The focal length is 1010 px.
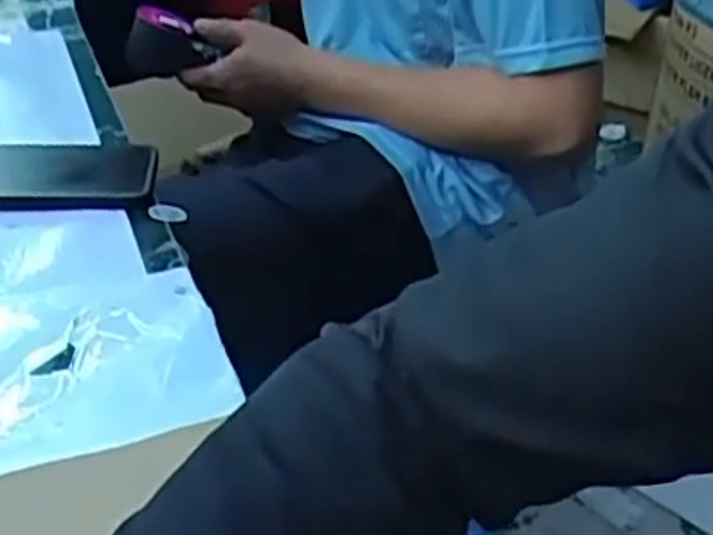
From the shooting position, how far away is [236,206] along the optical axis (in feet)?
2.838

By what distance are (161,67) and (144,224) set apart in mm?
414

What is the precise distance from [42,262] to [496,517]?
0.384m

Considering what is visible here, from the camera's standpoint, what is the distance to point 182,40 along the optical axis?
40.10 inches

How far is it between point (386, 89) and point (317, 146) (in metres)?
0.084

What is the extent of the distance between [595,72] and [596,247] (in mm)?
571

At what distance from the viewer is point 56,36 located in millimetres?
979

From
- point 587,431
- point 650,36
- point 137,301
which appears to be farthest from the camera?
point 650,36

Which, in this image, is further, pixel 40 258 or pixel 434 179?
pixel 434 179

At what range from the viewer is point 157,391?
544mm

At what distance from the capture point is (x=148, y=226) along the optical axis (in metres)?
0.698

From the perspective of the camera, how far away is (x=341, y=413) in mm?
333

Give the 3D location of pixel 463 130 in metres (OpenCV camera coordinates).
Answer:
(0.098, -0.125, 0.930)

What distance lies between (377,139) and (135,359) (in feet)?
1.362

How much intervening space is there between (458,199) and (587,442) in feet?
2.057

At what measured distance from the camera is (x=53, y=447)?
51.4cm

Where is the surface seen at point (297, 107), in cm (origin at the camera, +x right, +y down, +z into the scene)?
(-5.8, -15.9, 100.4)

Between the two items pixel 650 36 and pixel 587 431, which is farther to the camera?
pixel 650 36

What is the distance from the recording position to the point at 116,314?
609 millimetres

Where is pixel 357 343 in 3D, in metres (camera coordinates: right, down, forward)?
(0.000, 0.027, 0.354)

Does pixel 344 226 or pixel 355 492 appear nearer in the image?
pixel 355 492

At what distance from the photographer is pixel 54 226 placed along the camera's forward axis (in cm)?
69.9

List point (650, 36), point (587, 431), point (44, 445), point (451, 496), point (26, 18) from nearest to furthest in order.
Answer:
1. point (587, 431)
2. point (451, 496)
3. point (44, 445)
4. point (26, 18)
5. point (650, 36)
